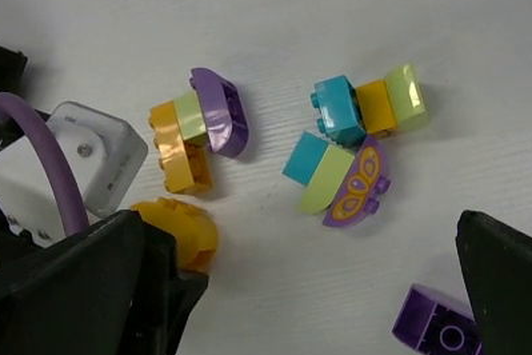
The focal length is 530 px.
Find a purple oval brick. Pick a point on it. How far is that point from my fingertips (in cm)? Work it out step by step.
Where the fingertips would meet: pixel (296, 222), depth ≈ 14.9 cm
Purple oval brick: pixel (219, 100), depth ≈ 35.9 cm
Ahead = object depth - fingertip depth = 35.9 - 14.9 = 21.0 cm
Right of the fingertips ≈ -5.3 cm
Down from the fingertips ≈ -5.3 cm
Total distance = √(ahead² + right² + down²) = √(21.0² + (-5.3)² + (-5.3)²) = 22.3 cm
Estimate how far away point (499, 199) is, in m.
0.33
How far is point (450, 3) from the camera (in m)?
0.36
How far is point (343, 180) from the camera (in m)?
0.33
